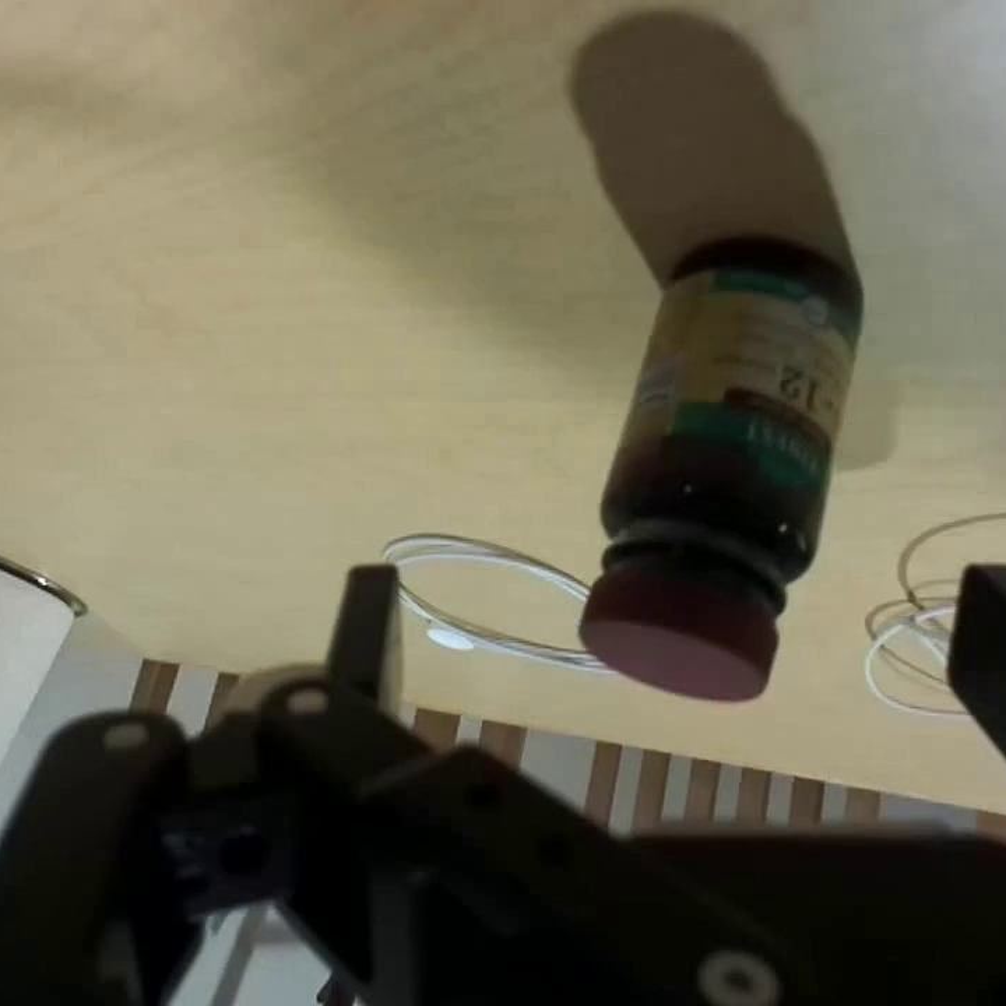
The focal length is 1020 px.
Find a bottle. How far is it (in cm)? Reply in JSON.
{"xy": [724, 458], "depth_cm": 20.8}
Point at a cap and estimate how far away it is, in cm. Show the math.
Location: (681, 630)
Opposite edges: (584, 610), (773, 657)
Size in the image = √((773 − 584)² + (657 − 610)²) = 195 px
Actual size ≈ 3.9 cm
Depth = focal length × actual size ÷ size in the image = 1020 × 3.9 ÷ 195 = 20.4 cm
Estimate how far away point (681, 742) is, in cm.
67.7
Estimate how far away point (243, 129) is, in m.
0.26
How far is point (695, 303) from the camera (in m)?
0.23
